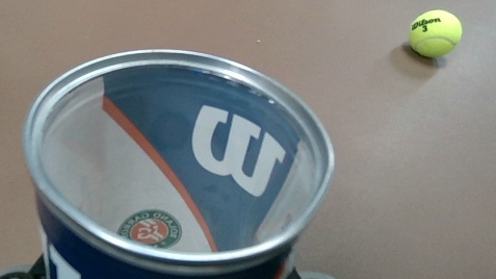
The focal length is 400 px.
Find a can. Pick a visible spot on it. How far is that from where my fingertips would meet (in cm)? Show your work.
Where the fingertips would meet: at (169, 260), depth ≈ 16.4 cm
Can: at (177, 197), depth ≈ 16.8 cm
Ahead = object depth − fingertip depth = 16.8 − 16.4 = 0.4 cm
Right of the fingertips ≈ 0.3 cm
Down from the fingertips ≈ -2.5 cm
Straight-line distance = √(ahead² + right² + down²) = √(0.4² + 0.3² + (-2.5)²) = 2.5 cm
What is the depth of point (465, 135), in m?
0.466
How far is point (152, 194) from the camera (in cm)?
16.7
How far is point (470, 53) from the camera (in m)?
0.627
